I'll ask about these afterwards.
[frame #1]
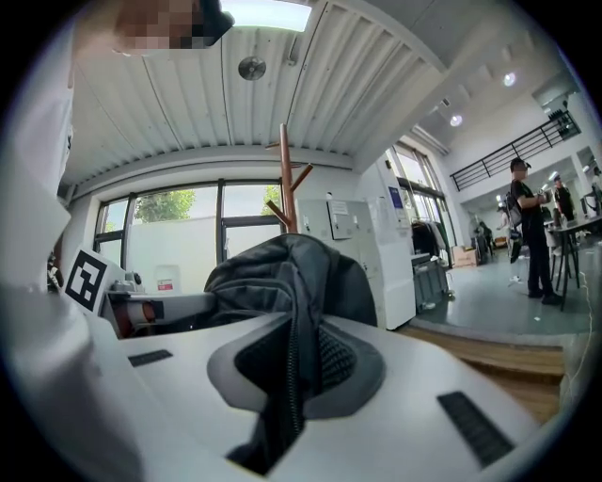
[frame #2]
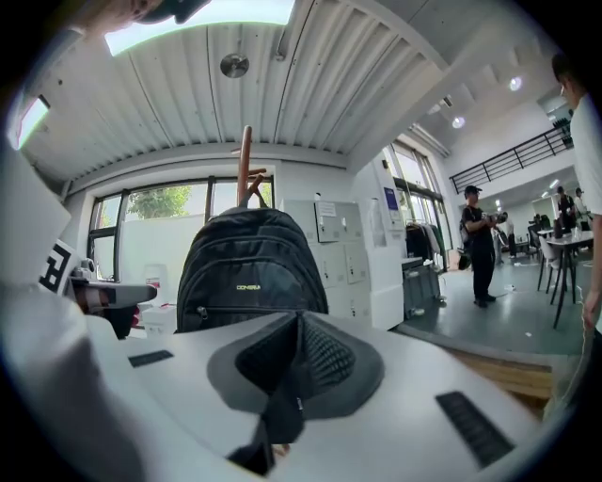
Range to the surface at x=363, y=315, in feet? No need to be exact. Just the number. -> 5
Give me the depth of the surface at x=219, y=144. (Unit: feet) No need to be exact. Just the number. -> 5
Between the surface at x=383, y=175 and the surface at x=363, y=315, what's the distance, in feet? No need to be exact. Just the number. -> 9
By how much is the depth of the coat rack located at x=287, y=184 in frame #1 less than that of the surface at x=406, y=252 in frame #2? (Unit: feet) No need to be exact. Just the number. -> 7
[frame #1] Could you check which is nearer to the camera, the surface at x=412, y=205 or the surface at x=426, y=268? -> surface at x=426, y=268
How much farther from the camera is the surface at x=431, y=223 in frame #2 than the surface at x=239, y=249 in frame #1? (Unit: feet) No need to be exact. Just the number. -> 5
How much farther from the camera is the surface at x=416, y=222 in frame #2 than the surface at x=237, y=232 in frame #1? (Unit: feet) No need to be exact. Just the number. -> 4
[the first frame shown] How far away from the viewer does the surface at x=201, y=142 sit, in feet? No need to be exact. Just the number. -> 5
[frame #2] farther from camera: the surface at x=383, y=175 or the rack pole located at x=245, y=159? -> surface at x=383, y=175
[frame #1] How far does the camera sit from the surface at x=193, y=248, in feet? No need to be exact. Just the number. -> 5
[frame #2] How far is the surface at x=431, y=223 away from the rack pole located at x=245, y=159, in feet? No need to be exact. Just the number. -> 16
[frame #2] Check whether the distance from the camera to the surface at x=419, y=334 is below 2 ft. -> No.
